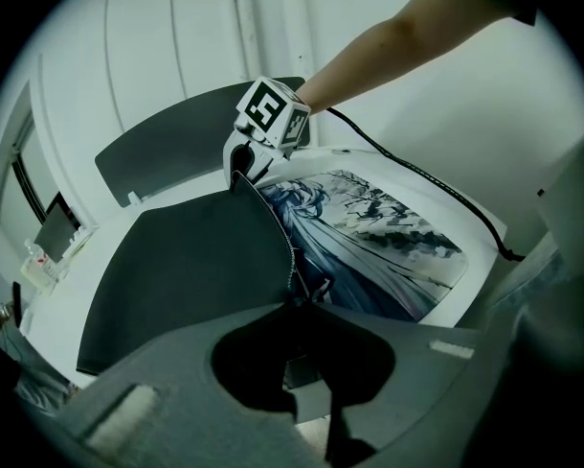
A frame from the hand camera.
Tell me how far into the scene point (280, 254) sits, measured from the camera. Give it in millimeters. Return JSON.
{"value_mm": 146}
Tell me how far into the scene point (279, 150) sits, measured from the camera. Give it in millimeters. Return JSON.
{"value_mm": 210}
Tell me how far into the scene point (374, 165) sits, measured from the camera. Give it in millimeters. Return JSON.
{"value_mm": 308}
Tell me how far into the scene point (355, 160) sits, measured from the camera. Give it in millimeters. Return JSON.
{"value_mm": 345}
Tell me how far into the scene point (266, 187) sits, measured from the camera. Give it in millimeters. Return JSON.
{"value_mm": 280}
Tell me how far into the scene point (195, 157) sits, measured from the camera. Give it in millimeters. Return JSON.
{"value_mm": 393}
